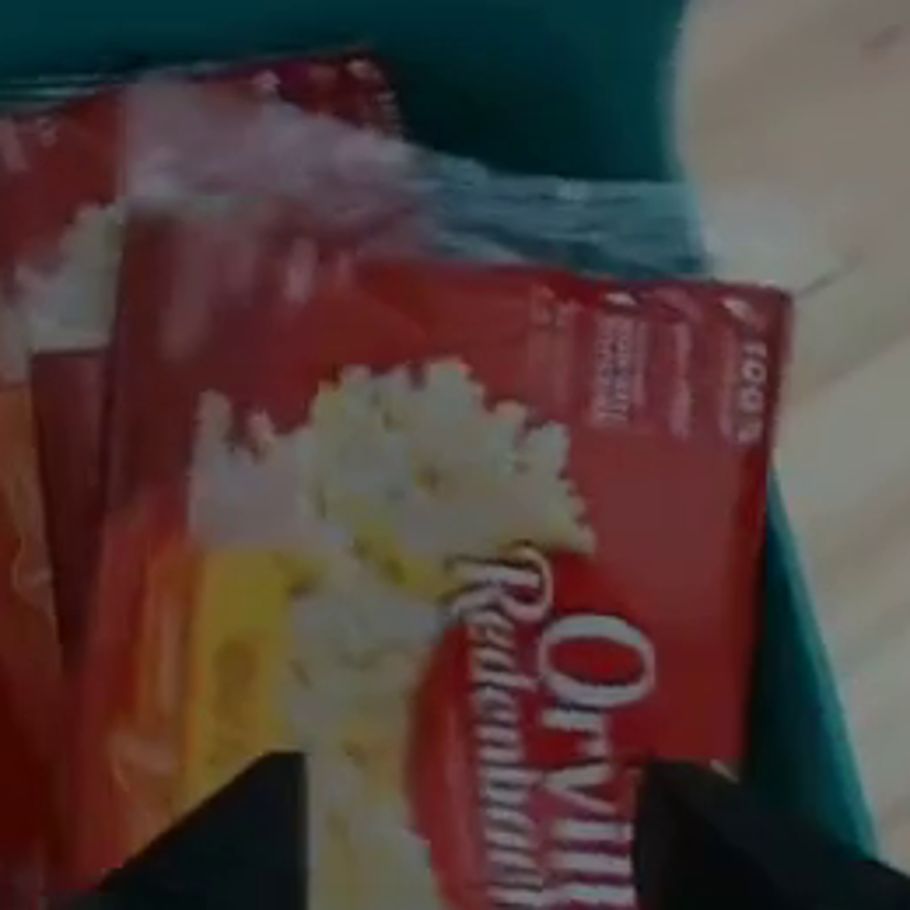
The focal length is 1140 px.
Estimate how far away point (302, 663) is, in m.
0.17
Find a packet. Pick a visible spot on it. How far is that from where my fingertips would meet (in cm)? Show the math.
Where the fingertips would meet: pixel (488, 812), depth ≈ 11.0 cm
Packet: pixel (425, 596), depth ≈ 16.4 cm
Ahead = object depth - fingertip depth = 16.4 - 11.0 = 5.4 cm
Right of the fingertips ≈ -0.4 cm
Down from the fingertips ≈ -2.2 cm
Straight-line distance = √(ahead² + right² + down²) = √(5.4² + (-0.4)² + (-2.2)²) = 5.8 cm
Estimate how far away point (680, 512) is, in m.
0.17
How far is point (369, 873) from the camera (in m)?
0.16
